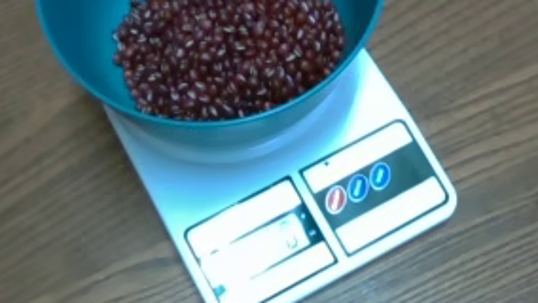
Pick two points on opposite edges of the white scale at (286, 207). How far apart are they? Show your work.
Actual size ≈ 15.2 cm
Edge pixels: (165, 226), (400, 104)
Apparent size = √((400 - 165)² + (226 - 104)²) = 265 px
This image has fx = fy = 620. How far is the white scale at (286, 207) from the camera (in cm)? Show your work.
Distance from the camera = focal length · actual size / apparent size = 620 · 15.2 / 265 = 35.6 cm
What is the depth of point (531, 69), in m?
0.385
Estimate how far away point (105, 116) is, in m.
0.387
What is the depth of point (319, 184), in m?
0.346
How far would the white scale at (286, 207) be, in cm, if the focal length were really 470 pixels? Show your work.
Distance from the camera = focal length · actual size / apparent size = 470 · 15.2 / 265 = 27.0 cm
